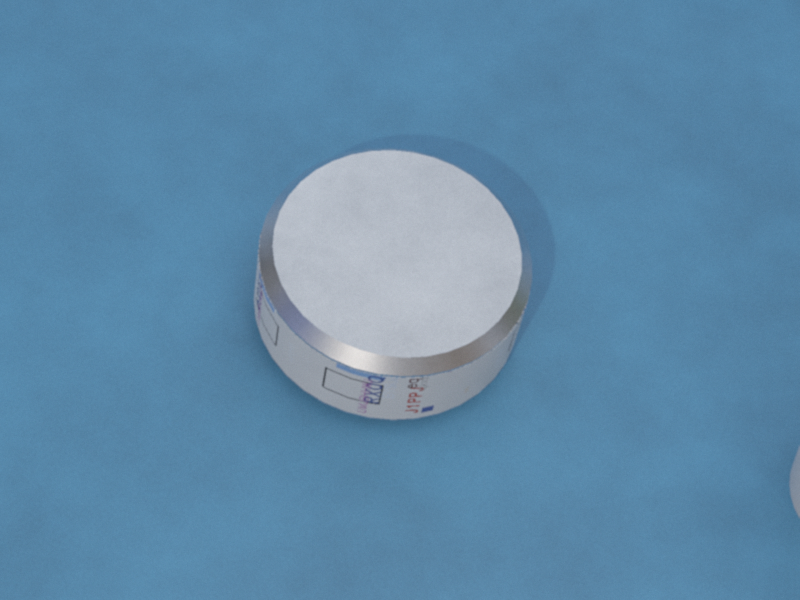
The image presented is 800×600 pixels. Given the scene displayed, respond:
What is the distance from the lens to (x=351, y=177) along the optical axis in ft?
1.927

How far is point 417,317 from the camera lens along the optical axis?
562mm

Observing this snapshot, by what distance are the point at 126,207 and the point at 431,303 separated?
115 mm

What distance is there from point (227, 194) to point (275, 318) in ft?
0.235

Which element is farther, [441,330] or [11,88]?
[11,88]

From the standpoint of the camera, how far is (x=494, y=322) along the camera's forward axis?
564 mm

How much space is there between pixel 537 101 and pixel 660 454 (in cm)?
14.3

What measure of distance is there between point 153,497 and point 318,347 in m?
0.067

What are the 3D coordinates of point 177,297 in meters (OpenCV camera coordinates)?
(-0.071, -0.001, 0.597)

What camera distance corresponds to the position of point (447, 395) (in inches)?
22.50

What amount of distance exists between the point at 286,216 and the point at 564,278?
0.101 metres

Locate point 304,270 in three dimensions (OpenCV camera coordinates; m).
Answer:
(-0.029, -0.009, 0.566)

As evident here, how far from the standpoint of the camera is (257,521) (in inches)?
21.94

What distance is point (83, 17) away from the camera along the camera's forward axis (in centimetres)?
65.5

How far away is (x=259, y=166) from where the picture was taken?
0.629 m

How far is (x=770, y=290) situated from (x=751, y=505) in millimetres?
82

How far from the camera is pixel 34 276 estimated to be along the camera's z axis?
595 millimetres

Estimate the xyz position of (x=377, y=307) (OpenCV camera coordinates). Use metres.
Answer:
(-0.007, 0.002, 0.562)

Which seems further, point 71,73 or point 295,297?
point 71,73

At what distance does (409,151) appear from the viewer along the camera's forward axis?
1.959 feet
